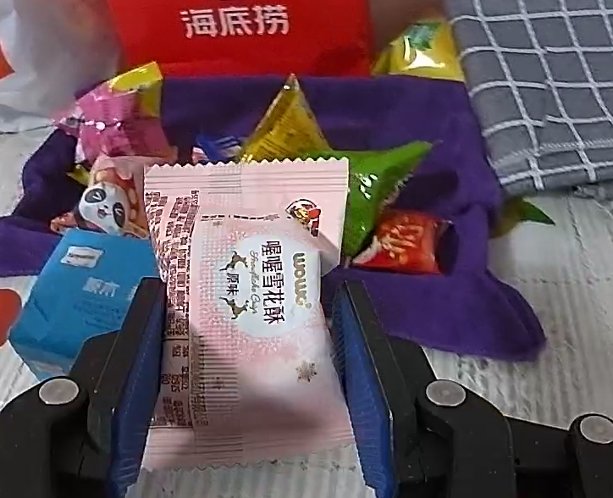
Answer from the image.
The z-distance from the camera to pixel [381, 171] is 12in.
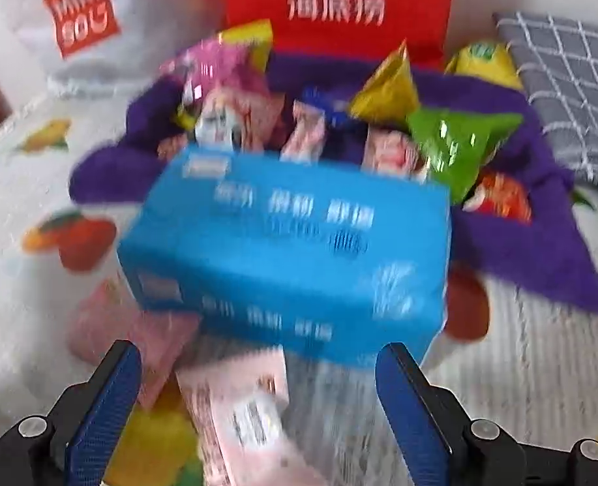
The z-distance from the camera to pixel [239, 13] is 14in.
